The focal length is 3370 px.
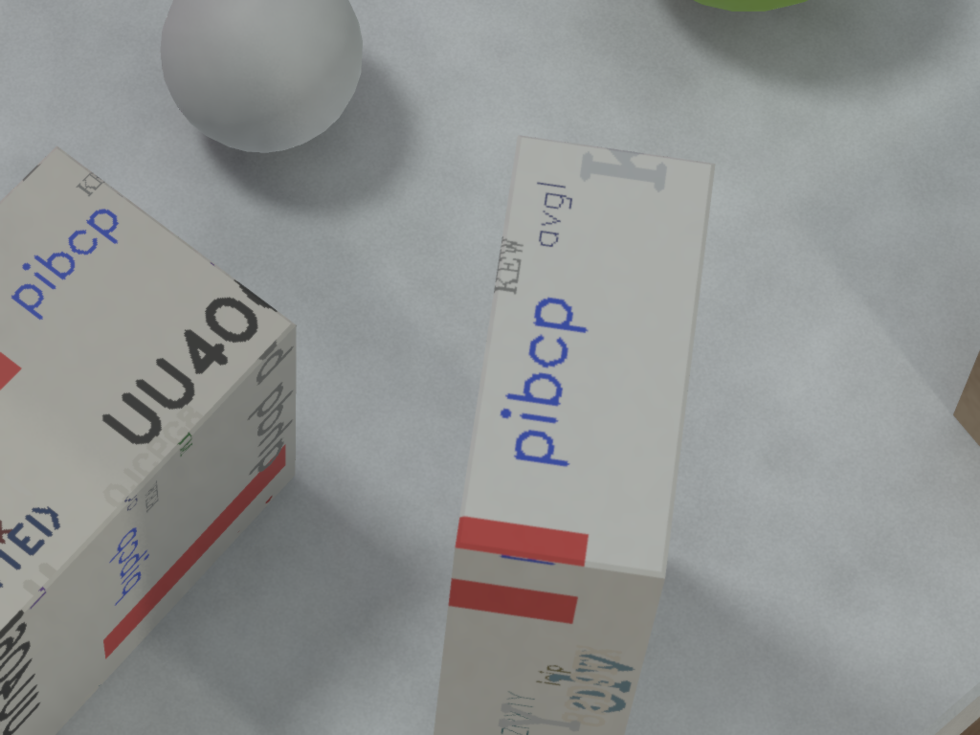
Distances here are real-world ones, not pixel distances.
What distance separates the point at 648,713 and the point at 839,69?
17.8cm

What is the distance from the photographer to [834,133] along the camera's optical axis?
82.3 centimetres

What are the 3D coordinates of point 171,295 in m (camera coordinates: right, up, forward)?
(-0.067, 0.015, 0.707)

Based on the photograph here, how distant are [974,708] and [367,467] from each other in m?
0.150

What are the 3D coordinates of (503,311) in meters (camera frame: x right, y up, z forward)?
(0.002, 0.010, 0.601)

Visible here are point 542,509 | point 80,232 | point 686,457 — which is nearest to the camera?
point 542,509

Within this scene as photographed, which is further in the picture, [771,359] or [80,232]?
[771,359]

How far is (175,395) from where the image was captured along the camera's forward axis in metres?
0.696

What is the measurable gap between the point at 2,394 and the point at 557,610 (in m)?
0.152

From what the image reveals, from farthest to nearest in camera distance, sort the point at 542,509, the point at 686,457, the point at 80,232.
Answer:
the point at 686,457, the point at 80,232, the point at 542,509

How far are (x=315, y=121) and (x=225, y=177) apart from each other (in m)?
0.034

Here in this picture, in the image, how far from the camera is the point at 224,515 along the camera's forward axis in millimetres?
747

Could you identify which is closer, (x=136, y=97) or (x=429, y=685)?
(x=429, y=685)

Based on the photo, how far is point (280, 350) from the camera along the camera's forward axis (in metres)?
0.708

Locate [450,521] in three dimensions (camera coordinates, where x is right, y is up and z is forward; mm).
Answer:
(-9, -35, 772)

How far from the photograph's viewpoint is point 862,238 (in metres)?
0.810

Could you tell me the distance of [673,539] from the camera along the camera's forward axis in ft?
2.535

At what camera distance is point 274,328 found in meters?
0.704

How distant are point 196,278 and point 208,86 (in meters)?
0.083

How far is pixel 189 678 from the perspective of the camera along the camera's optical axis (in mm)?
751

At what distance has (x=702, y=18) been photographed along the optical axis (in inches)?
32.91

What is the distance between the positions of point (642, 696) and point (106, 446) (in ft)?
0.467
